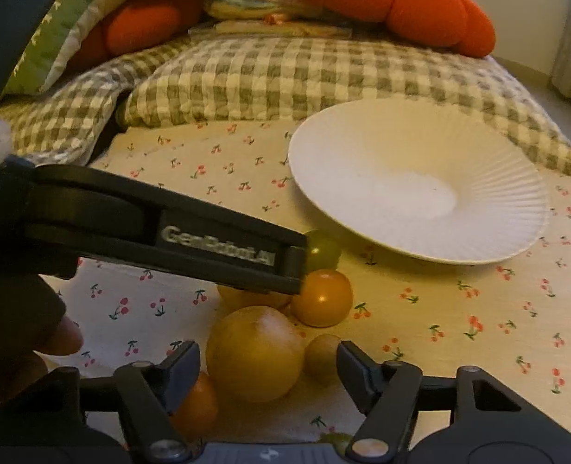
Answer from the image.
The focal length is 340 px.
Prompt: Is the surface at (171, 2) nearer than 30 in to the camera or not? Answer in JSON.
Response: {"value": true}

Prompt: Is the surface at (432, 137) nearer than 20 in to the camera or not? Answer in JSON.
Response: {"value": true}

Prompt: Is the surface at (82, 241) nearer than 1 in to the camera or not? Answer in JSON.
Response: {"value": false}

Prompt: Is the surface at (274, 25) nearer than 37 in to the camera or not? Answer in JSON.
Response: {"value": true}

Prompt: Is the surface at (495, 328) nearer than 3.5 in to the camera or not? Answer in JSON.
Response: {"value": false}

